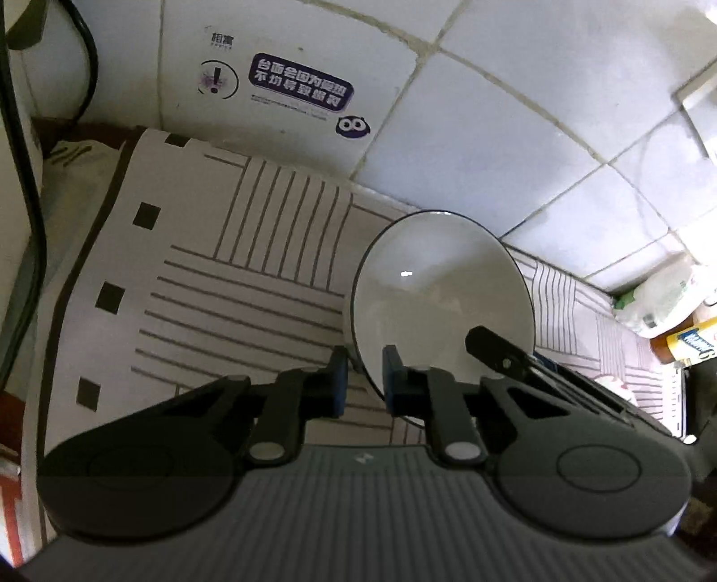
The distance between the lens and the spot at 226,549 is 3.4cm.
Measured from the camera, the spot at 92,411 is 12.7cm away.
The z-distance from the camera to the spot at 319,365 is 19.0cm.
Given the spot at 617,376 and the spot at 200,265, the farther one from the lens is the spot at 617,376.
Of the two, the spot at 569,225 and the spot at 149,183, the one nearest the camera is the spot at 149,183.
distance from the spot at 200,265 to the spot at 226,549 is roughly 17.1cm
